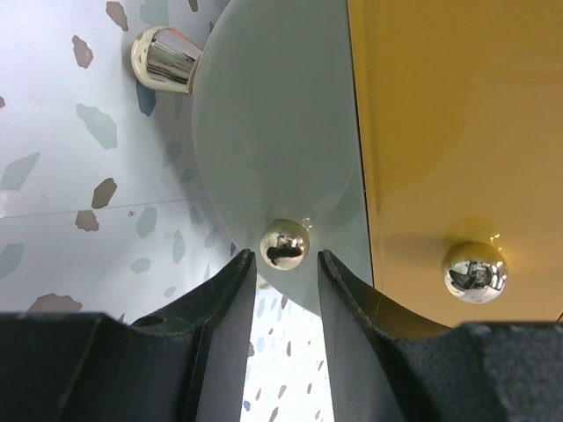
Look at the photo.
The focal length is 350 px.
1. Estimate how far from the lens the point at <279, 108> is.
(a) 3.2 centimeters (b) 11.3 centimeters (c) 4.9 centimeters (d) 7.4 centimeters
(b) 11.3 centimeters
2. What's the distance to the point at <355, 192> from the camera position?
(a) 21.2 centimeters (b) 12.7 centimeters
(b) 12.7 centimeters
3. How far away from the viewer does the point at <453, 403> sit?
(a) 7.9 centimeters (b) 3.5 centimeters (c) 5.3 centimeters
(b) 3.5 centimeters
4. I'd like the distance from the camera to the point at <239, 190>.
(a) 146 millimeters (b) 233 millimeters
(a) 146 millimeters
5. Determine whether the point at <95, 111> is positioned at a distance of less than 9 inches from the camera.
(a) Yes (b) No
(a) Yes
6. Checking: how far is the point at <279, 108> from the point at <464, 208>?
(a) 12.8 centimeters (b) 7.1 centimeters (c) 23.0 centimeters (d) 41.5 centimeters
(b) 7.1 centimeters
